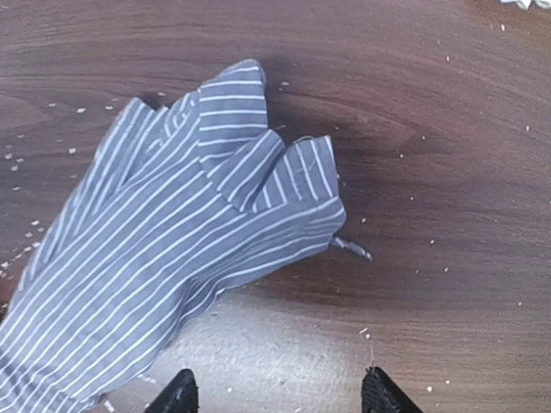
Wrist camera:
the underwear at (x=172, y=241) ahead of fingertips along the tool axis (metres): 0.074
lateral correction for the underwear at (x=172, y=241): left
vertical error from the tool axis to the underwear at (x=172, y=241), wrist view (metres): 0.010 up
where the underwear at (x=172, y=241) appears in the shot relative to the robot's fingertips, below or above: above
